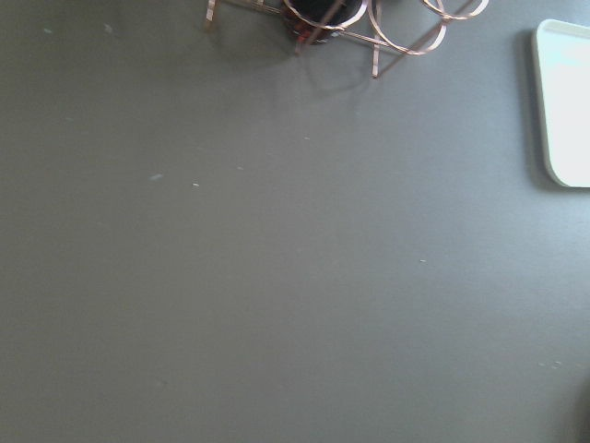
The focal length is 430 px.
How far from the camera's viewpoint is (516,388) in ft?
1.458

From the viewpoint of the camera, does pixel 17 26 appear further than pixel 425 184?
No

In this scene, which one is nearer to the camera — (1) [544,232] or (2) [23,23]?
(2) [23,23]

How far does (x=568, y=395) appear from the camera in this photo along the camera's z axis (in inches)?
18.32

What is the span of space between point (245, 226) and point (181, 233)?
0.182ft

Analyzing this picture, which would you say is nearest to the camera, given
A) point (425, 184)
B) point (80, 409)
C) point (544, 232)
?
point (80, 409)

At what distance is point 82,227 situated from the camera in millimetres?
335

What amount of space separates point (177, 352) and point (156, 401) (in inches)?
1.56

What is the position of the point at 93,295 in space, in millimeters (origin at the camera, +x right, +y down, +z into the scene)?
(-156, 55, 330)

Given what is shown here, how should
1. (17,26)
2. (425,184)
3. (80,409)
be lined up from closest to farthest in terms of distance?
(80,409)
(17,26)
(425,184)

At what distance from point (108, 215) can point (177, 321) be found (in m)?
0.102

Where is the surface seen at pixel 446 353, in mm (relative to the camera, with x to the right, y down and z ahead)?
(149, 127, 424)

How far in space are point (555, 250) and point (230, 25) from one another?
0.428 m

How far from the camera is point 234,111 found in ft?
1.285

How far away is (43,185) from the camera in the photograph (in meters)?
0.331

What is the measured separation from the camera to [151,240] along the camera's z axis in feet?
1.151

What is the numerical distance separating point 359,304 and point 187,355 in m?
0.160

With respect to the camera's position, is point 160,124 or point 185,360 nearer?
point 185,360

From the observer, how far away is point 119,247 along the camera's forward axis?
0.342 metres

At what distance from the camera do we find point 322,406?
1.232 ft

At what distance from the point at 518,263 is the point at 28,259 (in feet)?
1.541

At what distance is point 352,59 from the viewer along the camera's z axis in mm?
440

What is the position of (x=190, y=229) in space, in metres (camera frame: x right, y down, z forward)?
(-0.089, 0.004, 0.362)
